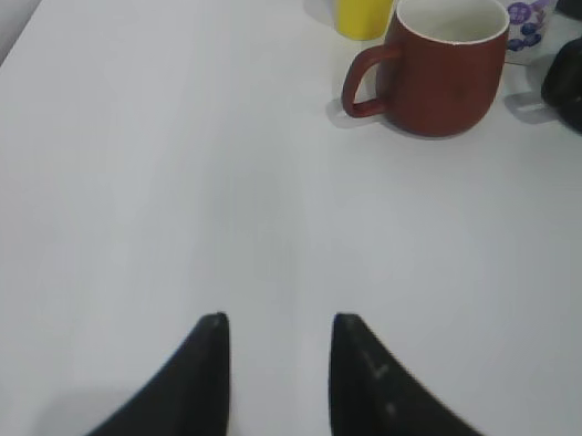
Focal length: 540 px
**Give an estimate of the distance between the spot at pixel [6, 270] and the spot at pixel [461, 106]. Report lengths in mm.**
327 mm.

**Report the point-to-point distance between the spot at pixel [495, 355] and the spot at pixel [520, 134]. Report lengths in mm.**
195 mm.

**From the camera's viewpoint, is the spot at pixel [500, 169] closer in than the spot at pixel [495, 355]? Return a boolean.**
False

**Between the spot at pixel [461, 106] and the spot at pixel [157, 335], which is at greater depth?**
The spot at pixel [461, 106].

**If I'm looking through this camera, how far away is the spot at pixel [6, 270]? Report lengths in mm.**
340 mm.

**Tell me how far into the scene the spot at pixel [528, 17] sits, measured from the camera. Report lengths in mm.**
450 mm.

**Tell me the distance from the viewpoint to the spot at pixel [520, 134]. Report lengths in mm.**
427 mm.

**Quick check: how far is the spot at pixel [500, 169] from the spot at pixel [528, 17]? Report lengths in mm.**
142 mm.

